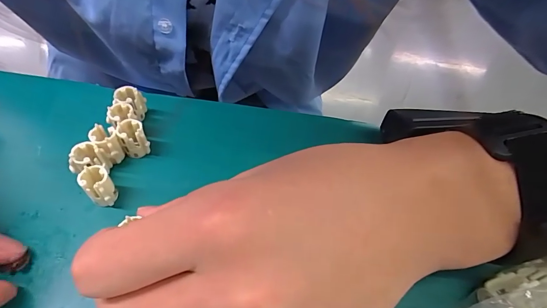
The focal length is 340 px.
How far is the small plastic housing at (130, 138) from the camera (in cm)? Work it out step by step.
Edges: (125, 119), (141, 157)
Physical size ≈ 2.5 cm
Size in the image = √((141 - 125)² + (157 - 119)²) = 41 px
Distance = focal length · physical size / size in the image = 340 · 2.5 / 41 = 20.7 cm
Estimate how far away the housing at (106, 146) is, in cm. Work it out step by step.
Edges: (92, 127), (124, 158)
Physical size ≈ 2.6 cm
Size in the image = √((124 - 92)² + (158 - 127)²) = 45 px
Distance = focal length · physical size / size in the image = 340 · 2.6 / 45 = 19.6 cm
